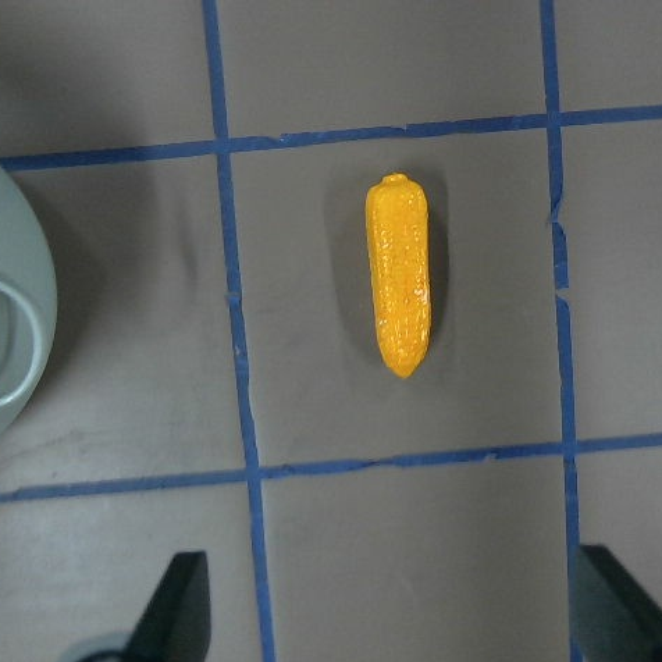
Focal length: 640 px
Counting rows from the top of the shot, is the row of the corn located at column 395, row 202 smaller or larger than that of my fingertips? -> The row number is smaller for the corn located at column 395, row 202.
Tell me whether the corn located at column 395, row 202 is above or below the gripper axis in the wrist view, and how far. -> In the gripper frame, the vertical correction needed to align with the corn located at column 395, row 202 is 12.0 cm up.
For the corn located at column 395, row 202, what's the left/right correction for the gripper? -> The lateral move that lines the hand up with the corn located at column 395, row 202 is 2.5 cm right.
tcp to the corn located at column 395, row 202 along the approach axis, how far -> Measured along the approach axis, the fingertips are short of the corn located at column 395, row 202 by 27.8 cm.
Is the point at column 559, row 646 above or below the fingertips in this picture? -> The point at column 559, row 646 appears below the fingertips in the picture.
